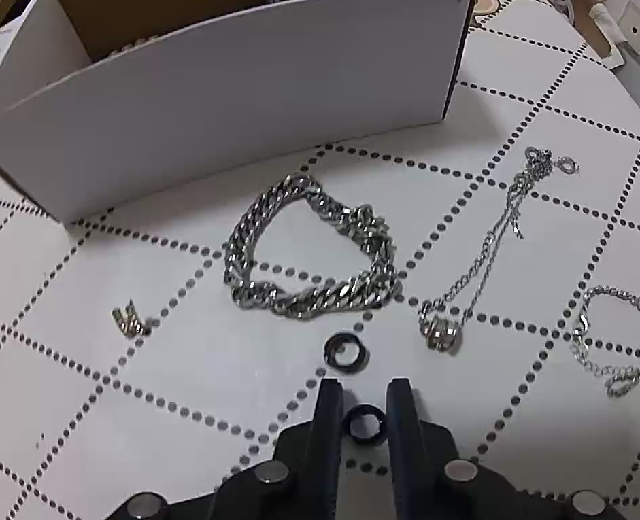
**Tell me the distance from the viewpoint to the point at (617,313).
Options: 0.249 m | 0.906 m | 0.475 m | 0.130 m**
0.130 m

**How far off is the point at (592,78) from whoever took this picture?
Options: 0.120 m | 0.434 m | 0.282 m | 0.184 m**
0.184 m

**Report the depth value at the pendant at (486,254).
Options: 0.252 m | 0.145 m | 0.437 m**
0.145 m

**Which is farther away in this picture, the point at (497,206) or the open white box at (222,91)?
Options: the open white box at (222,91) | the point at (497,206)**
the point at (497,206)

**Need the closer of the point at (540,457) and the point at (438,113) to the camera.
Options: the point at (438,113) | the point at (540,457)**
the point at (540,457)

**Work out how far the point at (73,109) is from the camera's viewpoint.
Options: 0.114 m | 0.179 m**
0.114 m

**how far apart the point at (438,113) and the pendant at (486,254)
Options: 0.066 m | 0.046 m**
0.066 m

